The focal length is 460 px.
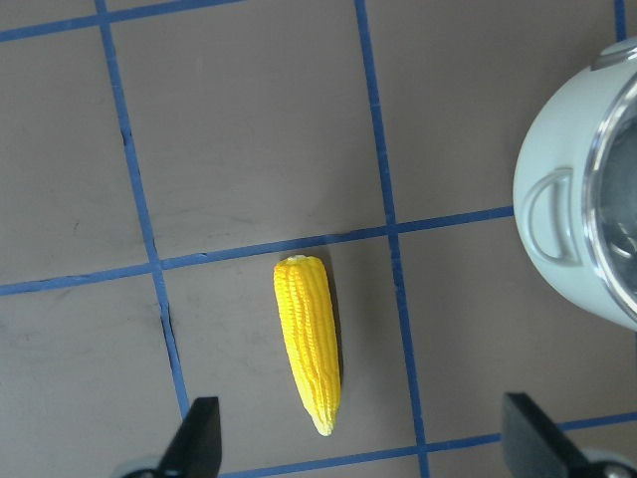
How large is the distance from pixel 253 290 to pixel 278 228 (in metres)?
0.068

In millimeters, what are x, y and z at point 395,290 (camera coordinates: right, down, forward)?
(74, 53, 468)

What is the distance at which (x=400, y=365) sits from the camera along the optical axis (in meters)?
0.479

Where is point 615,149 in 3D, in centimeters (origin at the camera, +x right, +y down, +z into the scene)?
(25.8, -7.8, 40.4)

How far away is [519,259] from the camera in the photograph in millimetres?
463

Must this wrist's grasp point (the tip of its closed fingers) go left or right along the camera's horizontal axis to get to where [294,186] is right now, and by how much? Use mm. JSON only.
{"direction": "left", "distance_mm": 40}

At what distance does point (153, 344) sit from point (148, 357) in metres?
0.015

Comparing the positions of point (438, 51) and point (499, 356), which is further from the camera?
point (499, 356)

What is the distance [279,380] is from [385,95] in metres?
0.308

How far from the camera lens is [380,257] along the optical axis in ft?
1.519

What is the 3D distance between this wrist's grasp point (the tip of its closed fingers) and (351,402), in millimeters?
345

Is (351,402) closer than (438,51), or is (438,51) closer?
(438,51)

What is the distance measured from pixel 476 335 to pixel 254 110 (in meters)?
0.317

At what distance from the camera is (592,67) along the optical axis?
1.243 ft

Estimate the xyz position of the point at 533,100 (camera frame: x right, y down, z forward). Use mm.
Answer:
(203, -133, 441)

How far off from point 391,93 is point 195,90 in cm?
18.7

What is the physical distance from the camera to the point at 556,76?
1.438ft

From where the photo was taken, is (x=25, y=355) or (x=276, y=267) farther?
(x=25, y=355)

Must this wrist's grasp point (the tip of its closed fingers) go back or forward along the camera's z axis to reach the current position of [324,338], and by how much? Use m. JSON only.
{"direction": "forward", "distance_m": 0.271}

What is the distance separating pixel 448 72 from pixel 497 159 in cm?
9.7

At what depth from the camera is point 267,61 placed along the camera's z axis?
0.436 meters

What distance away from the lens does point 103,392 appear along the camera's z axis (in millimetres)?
482

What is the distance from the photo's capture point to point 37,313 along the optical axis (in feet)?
1.540

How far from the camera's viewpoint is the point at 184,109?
0.442 meters

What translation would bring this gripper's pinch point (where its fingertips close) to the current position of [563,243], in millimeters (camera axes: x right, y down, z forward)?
(168, -55, 183)
